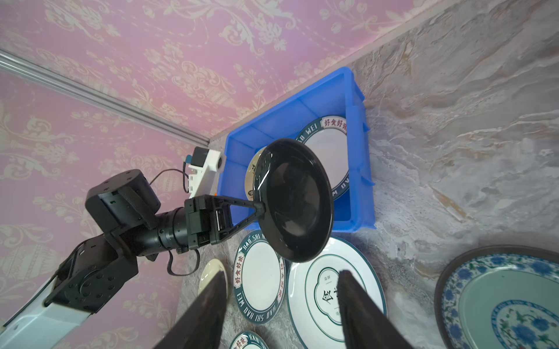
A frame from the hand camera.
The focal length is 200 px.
Along the hand's own axes, what displacement gets it to the blue-patterned plate seen at (498, 286)? -> 9.5 in right, 4.6 in down, 2.9 in forward
Tell me the sideways distance I'd have to cover to line up with the teal-lettered plate seen at (259, 269). -> 1.9 in left
Please estimate how far the cream plate seen at (313, 277) lies ahead of the gripper tips along its pointing axis. -> 7.1 in
Where does the cream plate seen at (313, 277) sit, left or right, with respect to the gripper? -> right
